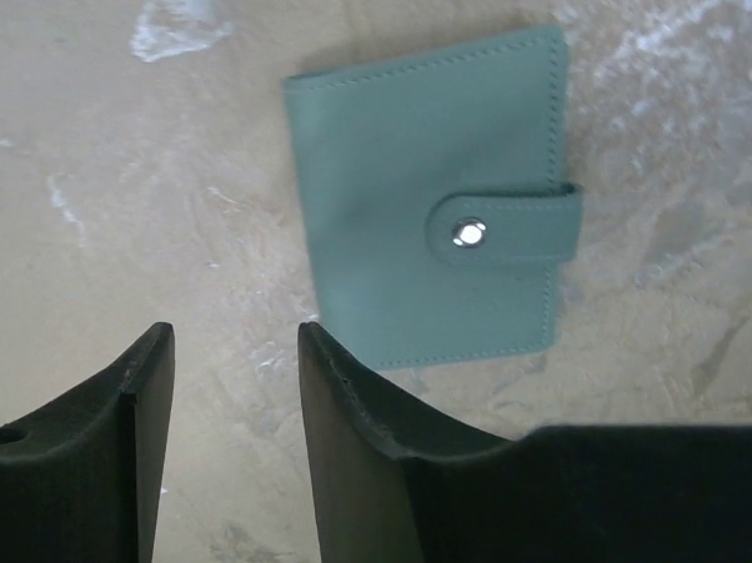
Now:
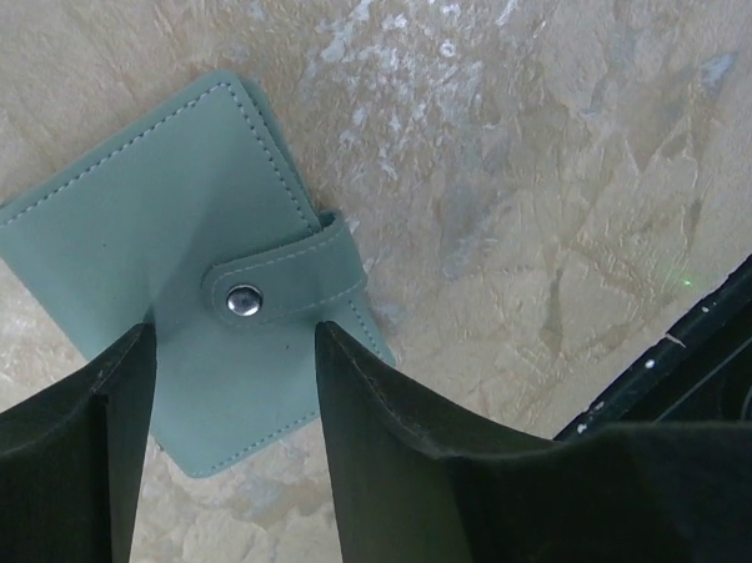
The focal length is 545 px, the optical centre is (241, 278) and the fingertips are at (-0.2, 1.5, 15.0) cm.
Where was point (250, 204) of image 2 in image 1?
[509, 148]
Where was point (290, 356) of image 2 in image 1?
[473, 297]
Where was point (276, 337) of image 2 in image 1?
[471, 277]
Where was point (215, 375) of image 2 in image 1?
[399, 285]
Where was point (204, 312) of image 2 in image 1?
[423, 233]
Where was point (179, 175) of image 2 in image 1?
[464, 101]
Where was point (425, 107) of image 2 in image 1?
[703, 121]
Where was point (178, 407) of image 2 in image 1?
[358, 302]
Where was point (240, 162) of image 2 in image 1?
[525, 113]
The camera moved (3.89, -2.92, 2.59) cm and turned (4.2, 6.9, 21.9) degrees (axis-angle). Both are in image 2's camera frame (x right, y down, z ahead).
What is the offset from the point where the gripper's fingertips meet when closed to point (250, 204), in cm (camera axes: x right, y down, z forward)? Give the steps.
In image 1: (509, 148)
Lens distortion: small
With the camera's turn undone = (509, 148) rotated by (-4.2, -6.9, -21.9) degrees = (374, 121)
Shift in x = 374 − 250 = 124 px
Pixels from centre = 374 − 241 = 133 px
Depth = (focal length × move right − pixels from centre × move ahead) ÷ shift = (545 × 3.89 − 133 × 2.59) ÷ 124 = (2120.05 − 344.47) ÷ 124 = 1775.58 ÷ 124 = 14.3 cm
Right of the camera = (x − centre x) × depth ÷ focal length = (250 − 241) × 14.3 ÷ 545 = 0.2 cm
Down from the camera = (y − centre y) × depth ÷ focal length = (204 − 278) × 14.3 ÷ 545 = -1.9 cm
From the fingertips = (right, down, depth) − fingertips = (0.2, -1.9, 14.3) − (-0.2, 1.5, 15.0) = (0.4, -3.4, -0.7) cm
Between the fingers? no
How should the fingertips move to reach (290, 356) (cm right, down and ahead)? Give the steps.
In image 1: (473, 297)
Lens distortion: small
With the camera's turn undone = (473, 297) rotated by (-4.2, -6.9, -21.9) degrees = (399, 262)
Shift in x = 399 − 290 = 109 px
Pixels from centre = 399 − 241 = 158 px
Depth = (focal length × move right − pixels from centre × move ahead) ÷ shift = (545 × 3.89 − 158 × 2.59) ÷ 109 = (2120.05 − 409.22) ÷ 109 = 1710.83 ÷ 109 = 15.7 cm
Right of the camera = (x − centre x) × depth ÷ focal length = (290 − 241) × 15.7 ÷ 545 = 1.4 cm
Down from the camera = (y − centre y) × depth ÷ focal length = (356 − 278) × 15.7 ÷ 545 = 2.2 cm
From the fingertips = (right, down, depth) − fingertips = (1.4, 2.2, 15.7) − (-0.2, 1.5, 15.0) = (1.6, 0.7, 0.7) cm
Between the fingers? maybe
